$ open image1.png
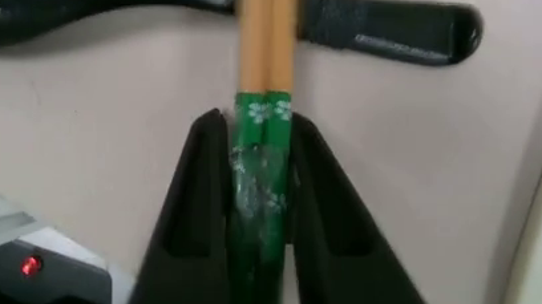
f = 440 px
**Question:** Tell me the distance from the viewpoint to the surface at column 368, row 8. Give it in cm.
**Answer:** 11.7 cm

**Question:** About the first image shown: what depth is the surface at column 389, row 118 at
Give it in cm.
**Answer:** 13.0 cm

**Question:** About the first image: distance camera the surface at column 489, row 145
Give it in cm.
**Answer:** 13.4 cm

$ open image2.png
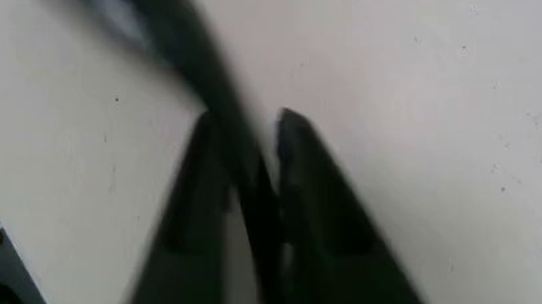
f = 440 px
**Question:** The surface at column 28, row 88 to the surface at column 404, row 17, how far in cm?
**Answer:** 10.4 cm

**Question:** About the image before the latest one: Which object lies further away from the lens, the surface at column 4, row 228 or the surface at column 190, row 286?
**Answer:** The surface at column 4, row 228

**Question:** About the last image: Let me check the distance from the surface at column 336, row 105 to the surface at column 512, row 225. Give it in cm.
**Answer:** 5.6 cm

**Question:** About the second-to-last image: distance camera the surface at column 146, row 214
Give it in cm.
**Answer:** 12.0 cm

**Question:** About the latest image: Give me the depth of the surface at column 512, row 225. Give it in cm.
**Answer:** 12.3 cm

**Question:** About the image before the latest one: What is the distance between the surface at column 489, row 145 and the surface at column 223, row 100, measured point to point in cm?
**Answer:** 7.8 cm

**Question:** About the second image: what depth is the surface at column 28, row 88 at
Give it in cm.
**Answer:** 10.7 cm

